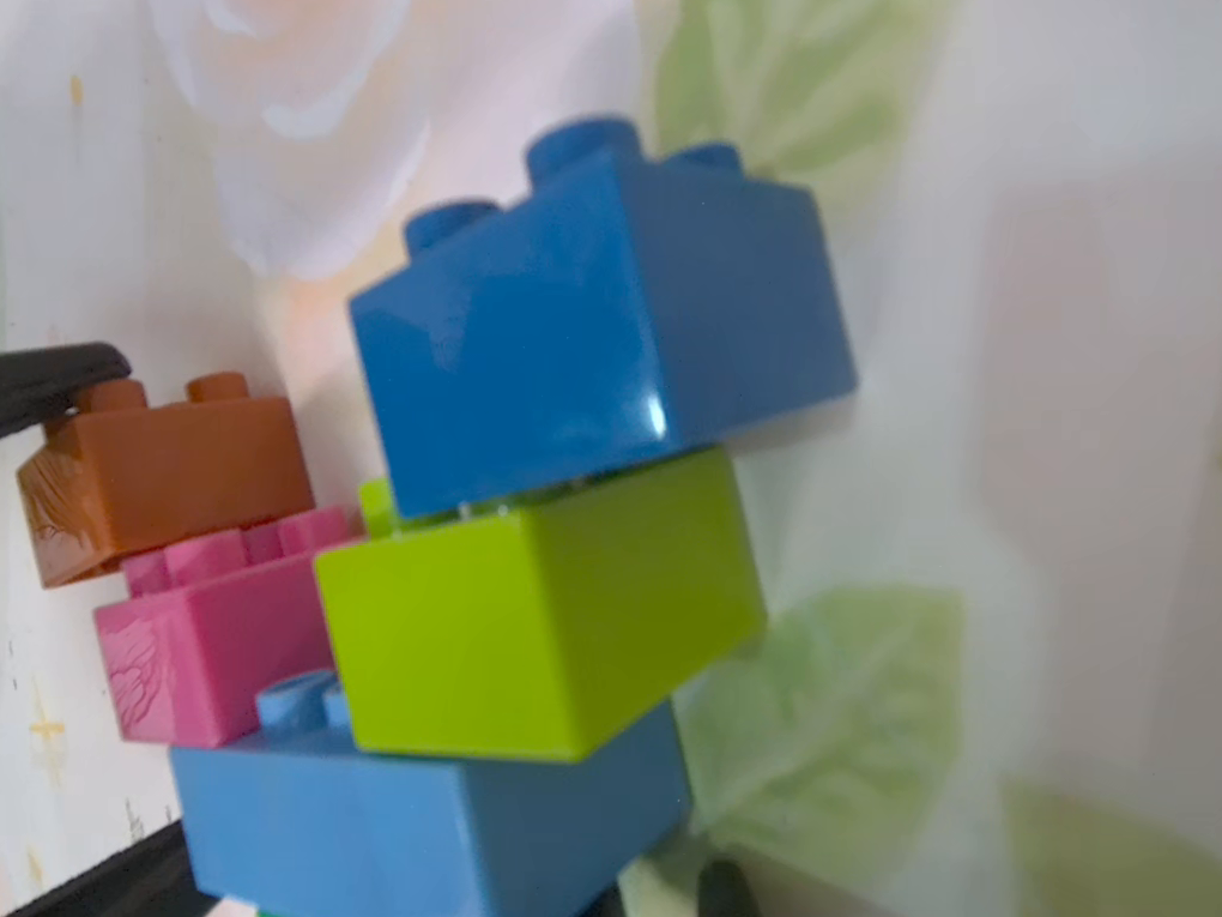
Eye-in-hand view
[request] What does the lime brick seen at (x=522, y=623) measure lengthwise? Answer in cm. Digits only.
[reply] 4.8
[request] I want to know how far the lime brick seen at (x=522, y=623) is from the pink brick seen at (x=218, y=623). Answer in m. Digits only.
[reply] 0.062
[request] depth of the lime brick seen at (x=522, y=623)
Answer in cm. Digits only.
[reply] 7.5
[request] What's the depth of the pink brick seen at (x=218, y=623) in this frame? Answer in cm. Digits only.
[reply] 11.2
